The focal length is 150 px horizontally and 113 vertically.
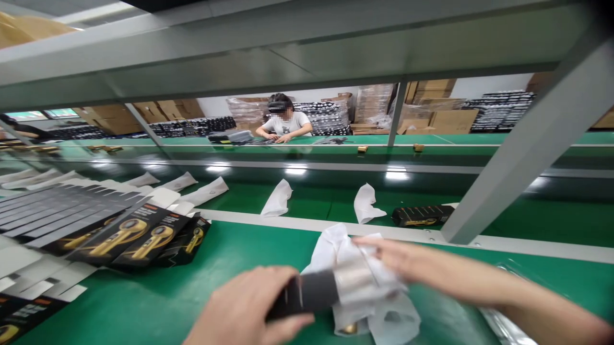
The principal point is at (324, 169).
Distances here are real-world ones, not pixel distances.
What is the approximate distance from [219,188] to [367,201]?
513 mm

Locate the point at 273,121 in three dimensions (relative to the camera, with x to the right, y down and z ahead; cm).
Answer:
(-47.9, -60.4, 142.6)

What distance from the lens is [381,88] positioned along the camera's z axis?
14.690ft

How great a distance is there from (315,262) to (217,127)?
246.13 inches

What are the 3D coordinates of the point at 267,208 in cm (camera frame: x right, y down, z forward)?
(-15.7, 14.4, 42.1)

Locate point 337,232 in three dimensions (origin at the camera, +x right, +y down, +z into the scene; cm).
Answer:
(2.6, 17.0, 30.8)

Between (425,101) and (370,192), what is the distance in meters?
4.28

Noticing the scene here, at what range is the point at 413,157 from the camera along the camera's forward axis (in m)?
0.93

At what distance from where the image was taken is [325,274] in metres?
0.17

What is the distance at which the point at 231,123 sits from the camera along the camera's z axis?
5171 millimetres

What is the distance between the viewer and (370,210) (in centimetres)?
39.5

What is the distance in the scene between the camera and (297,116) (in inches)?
54.27

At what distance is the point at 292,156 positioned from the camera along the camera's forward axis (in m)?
1.72

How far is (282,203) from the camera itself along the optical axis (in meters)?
0.44

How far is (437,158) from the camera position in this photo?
34.38 inches
